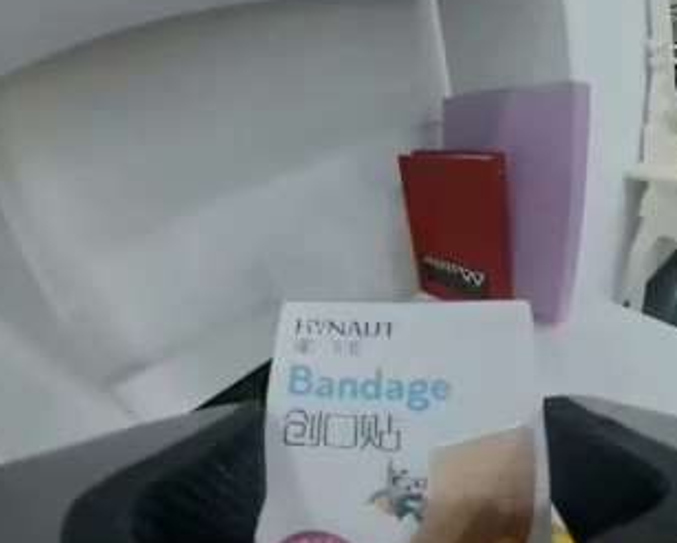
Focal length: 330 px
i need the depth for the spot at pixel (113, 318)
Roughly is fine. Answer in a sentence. The depth is 459mm.
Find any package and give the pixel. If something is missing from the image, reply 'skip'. (411, 535)
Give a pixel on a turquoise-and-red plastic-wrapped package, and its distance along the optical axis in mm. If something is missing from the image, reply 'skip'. skip
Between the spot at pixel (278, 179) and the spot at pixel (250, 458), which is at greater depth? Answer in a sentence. The spot at pixel (278, 179) is the farther one.
